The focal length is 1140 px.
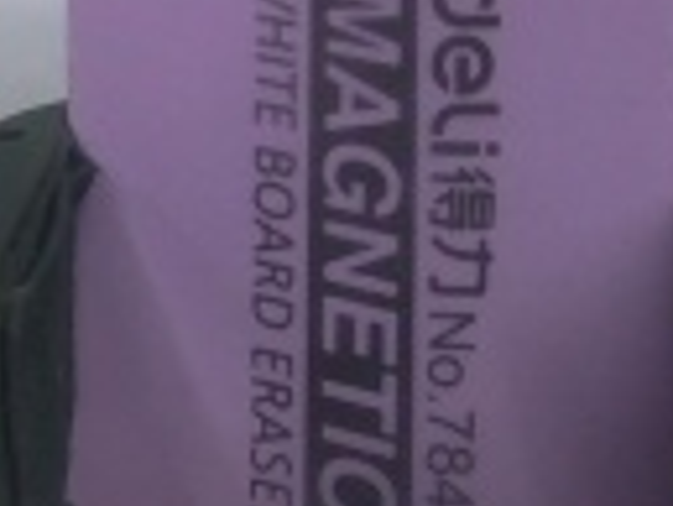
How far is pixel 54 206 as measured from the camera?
8.2 cm

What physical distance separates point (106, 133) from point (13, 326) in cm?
2.3

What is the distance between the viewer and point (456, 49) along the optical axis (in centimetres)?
8.2

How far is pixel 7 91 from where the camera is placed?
0.539 feet

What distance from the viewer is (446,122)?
83mm

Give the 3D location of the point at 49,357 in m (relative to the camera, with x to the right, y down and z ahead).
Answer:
(-0.020, 0.007, 0.079)

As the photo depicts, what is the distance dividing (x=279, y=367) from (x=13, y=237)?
0.89 inches

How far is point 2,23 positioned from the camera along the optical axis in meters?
0.169

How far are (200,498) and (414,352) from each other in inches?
0.80

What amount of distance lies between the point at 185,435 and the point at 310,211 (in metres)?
0.020

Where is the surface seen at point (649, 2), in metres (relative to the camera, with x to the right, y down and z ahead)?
(0.022, -0.018, 0.080)

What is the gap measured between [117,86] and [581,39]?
0.116 ft

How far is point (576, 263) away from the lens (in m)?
0.083

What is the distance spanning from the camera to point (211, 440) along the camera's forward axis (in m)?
0.089

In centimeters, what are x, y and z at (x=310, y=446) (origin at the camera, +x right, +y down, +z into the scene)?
(-0.2, 1.4, 8.7)

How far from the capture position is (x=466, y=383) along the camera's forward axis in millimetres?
84

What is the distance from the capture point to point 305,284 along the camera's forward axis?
86 millimetres
